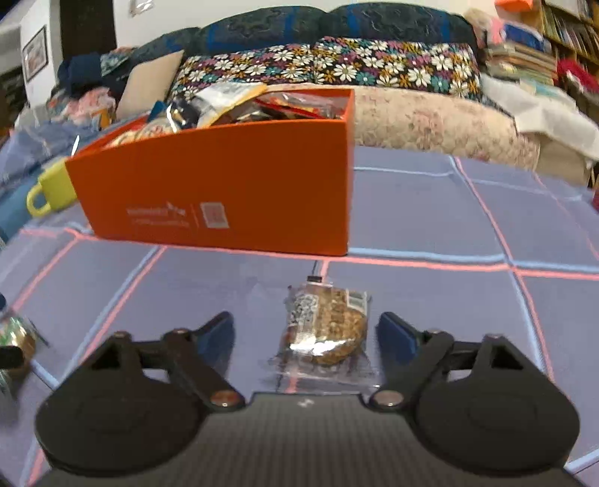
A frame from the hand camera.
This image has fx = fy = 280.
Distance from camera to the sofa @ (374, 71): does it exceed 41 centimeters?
Yes

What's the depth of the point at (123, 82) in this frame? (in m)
1.193

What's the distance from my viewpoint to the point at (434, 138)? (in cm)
65.0

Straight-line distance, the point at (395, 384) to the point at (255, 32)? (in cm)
159.4

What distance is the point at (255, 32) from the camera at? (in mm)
1111

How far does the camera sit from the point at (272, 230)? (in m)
0.206

